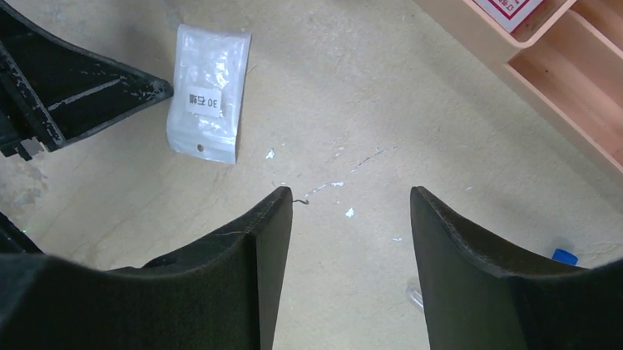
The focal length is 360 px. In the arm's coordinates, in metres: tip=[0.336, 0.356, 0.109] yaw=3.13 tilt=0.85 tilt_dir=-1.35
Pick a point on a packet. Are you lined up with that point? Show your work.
Packet: at (207, 91)
Where the gripper would land if it went straight down: (387, 167)
Gap right in the image ~ -0.136 m
Gap up in the image ~ 0.052 m
Image right, in the arm's axes = (cos(yaw), sin(yaw)) = (cos(3.13), sin(3.13)) = (-1.000, 0.012)
Image up, in the arm's axes = (-sin(yaw), cos(yaw)) = (-0.012, -1.000)
Move = gap right * image right + gap up * image up = -0.136 * (-1.000, 0.012) + 0.052 * (-0.012, -1.000) = (0.135, -0.054) m
Goal = tip + move = (0.336, 0.356) + (0.135, -0.054) = (0.471, 0.302) m
Distance to move = sqrt(0.135**2 + (-0.054)**2) = 0.145 m
Lined up (within 0.02 m)? 0.145 >= 0.02, so no
